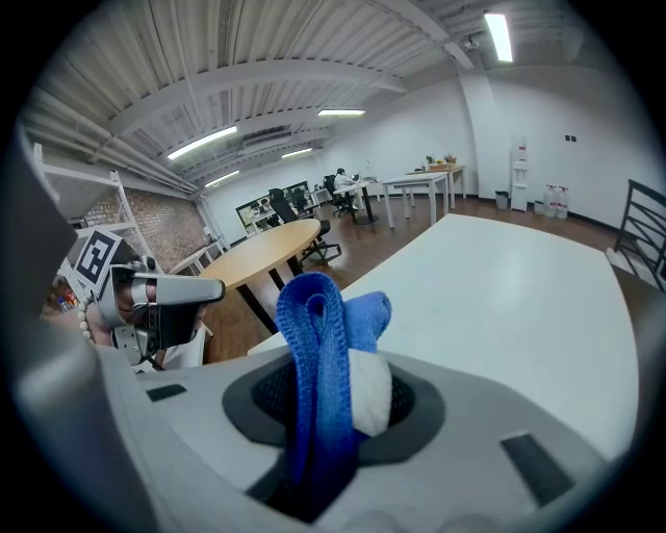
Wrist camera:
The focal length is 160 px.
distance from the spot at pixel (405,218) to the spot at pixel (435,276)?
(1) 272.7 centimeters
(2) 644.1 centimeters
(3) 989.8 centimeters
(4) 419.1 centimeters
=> 1
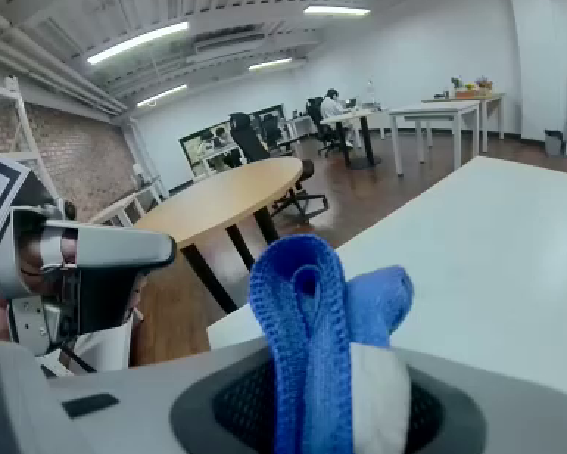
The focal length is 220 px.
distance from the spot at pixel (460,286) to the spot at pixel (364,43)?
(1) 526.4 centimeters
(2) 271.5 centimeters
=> 1
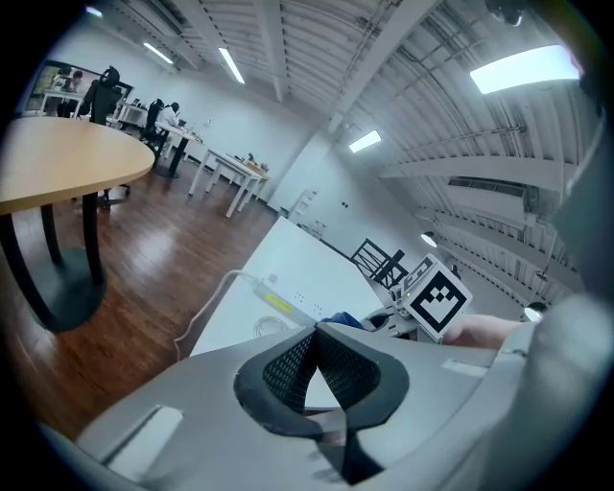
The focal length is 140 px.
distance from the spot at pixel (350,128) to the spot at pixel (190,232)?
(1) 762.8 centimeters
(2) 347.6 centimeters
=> 2
